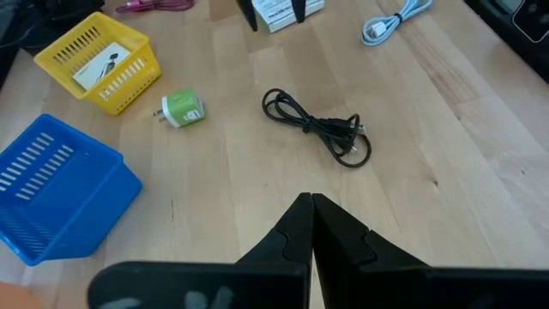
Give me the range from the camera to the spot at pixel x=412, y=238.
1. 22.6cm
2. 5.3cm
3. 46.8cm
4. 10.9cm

1. 22.6cm

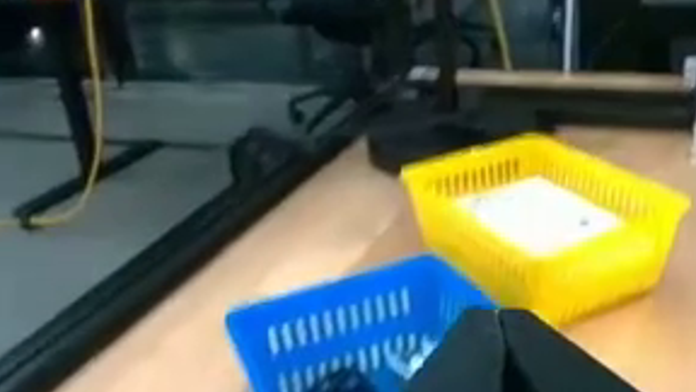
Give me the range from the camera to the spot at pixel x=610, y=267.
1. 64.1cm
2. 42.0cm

2. 42.0cm

